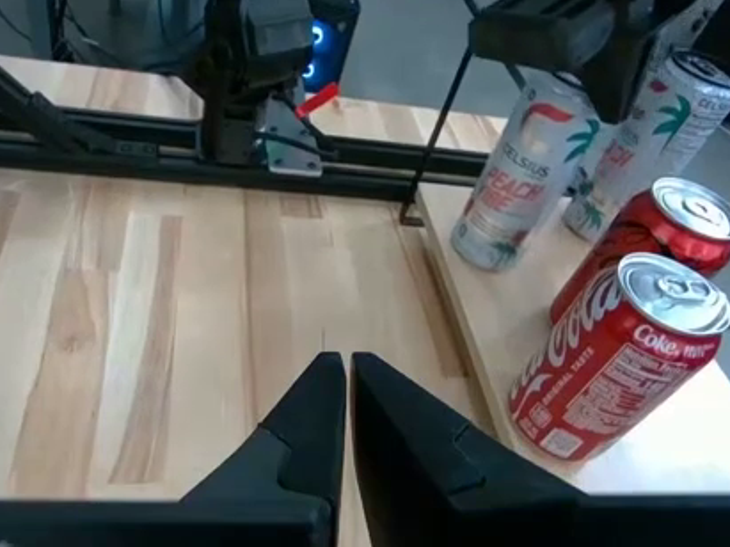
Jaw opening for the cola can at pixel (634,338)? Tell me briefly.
About 6.3 centimetres.
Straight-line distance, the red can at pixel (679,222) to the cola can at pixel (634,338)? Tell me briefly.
Around 10.0 centimetres, point to point.
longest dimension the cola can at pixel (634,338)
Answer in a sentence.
It measures roughly 12.8 centimetres.
